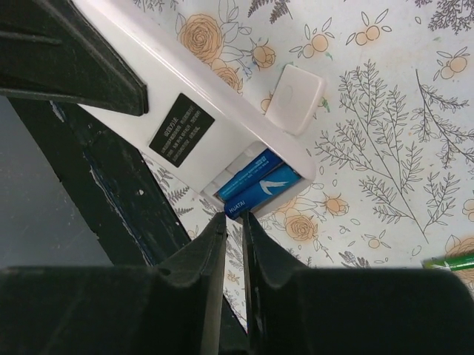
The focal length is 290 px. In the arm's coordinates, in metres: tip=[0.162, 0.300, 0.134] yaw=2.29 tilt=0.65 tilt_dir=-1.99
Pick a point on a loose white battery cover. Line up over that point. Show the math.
Loose white battery cover: at (295, 98)
Where the gripper would land: (234, 218)
Error right in the picture: about 0.014 m
Error up in the picture: about 0.058 m
Picture right, in the arm's axes = (cos(yaw), sin(yaw)) = (cos(2.29), sin(2.29)) = (-0.659, 0.752)
Picture up, in the arm's axes = (-sin(yaw), cos(yaw)) = (-0.752, -0.659)
Move = error right * picture right + error up * picture up = 0.014 * (-0.659, 0.752) + 0.058 * (-0.752, -0.659) = (-0.053, -0.028) m
Goal = tip + move = (0.162, 0.300) + (-0.053, -0.028) = (0.109, 0.272) m
Distance to move = sqrt((-0.053)^2 + (-0.028)^2) = 0.060 m
Lined up before moving (within 0.02 m)? 0.060 >= 0.02, so no
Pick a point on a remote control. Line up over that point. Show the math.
Remote control: at (214, 95)
Where the gripper would land: (234, 218)
Error right in the picture: about 0.000 m
Error up in the picture: about 0.061 m
Picture right, in the arm's axes = (cos(yaw), sin(yaw)) = (cos(2.29), sin(2.29)) = (-0.659, 0.752)
Picture up, in the arm's axes = (-sin(yaw), cos(yaw)) = (-0.752, -0.659)
Move = error right * picture right + error up * picture up = 0.000 * (-0.659, 0.752) + 0.061 * (-0.752, -0.659) = (-0.046, -0.040) m
Goal = tip + move = (0.162, 0.300) + (-0.046, -0.040) = (0.116, 0.260) m
Distance to move = sqrt((-0.046)^2 + (-0.040)^2) = 0.061 m
Lined up before moving (within 0.02 m)? 0.061 >= 0.02, so no
